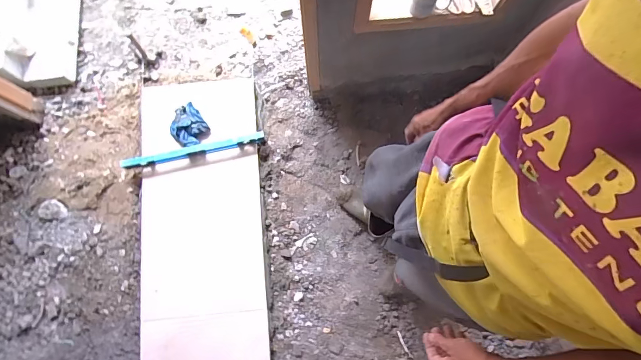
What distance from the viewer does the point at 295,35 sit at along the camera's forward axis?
1.74 m

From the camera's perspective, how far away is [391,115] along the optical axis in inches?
67.49

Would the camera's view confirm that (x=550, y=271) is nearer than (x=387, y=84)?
Yes

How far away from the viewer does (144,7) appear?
70.50 inches

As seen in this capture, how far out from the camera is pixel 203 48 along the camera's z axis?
1754 millimetres

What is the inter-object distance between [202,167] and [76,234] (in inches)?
24.50

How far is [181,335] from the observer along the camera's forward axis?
1.43 m

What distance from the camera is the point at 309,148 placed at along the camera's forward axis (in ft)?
5.36

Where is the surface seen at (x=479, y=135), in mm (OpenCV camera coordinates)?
(225, -64, 508)

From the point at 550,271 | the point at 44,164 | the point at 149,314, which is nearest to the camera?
the point at 550,271

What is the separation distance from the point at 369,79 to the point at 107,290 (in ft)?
4.67

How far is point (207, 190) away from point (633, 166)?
151.3cm

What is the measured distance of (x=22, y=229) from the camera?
1.58 m

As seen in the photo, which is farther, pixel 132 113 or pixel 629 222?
pixel 132 113

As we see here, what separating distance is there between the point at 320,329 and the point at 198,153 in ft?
2.93

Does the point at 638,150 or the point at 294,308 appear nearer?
the point at 638,150

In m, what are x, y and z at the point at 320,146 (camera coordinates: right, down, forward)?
(-0.001, -0.153, 1.638)

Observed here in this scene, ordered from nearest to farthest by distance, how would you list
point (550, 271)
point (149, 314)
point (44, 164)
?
point (550, 271) < point (149, 314) < point (44, 164)

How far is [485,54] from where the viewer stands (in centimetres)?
147.7

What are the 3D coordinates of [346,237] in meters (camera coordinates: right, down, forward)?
(0.110, 0.244, 1.524)

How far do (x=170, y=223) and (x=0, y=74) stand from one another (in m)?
0.94

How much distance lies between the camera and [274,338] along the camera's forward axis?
143.9 cm

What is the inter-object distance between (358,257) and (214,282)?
0.61 metres
